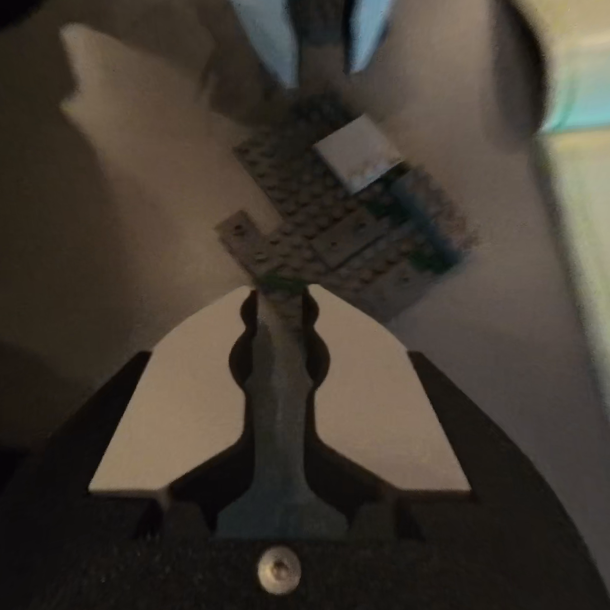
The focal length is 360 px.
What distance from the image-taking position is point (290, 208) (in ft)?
0.59

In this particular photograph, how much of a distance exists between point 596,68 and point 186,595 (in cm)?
27.0

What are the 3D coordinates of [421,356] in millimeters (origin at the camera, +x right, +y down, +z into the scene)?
(29, 14, 96)

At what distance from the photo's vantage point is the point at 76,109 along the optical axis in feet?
0.60

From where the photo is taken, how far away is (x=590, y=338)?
0.607 ft

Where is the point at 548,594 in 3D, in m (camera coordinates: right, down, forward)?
(0.033, 0.040, 0.052)

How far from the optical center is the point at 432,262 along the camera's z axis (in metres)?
0.18

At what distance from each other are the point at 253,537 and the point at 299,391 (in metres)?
0.06

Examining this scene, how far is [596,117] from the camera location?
205 millimetres

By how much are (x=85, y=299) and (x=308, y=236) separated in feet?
0.36

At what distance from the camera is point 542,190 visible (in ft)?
0.66

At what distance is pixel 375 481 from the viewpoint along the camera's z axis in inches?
2.54

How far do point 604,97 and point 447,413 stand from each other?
0.21 meters

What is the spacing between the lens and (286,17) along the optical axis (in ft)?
0.49

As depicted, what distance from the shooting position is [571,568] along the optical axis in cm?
5.5

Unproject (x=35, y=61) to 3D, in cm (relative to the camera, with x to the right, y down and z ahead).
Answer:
(-14.5, -12.9, 18.7)
